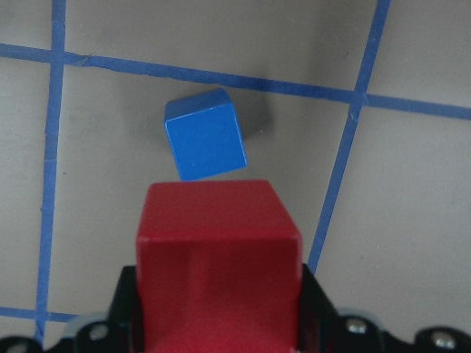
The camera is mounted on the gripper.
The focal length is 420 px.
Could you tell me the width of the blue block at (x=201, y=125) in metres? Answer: About 0.048 m.
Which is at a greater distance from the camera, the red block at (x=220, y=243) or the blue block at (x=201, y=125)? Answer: The blue block.
